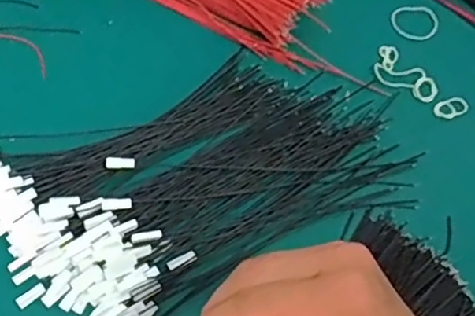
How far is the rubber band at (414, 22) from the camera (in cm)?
51.2
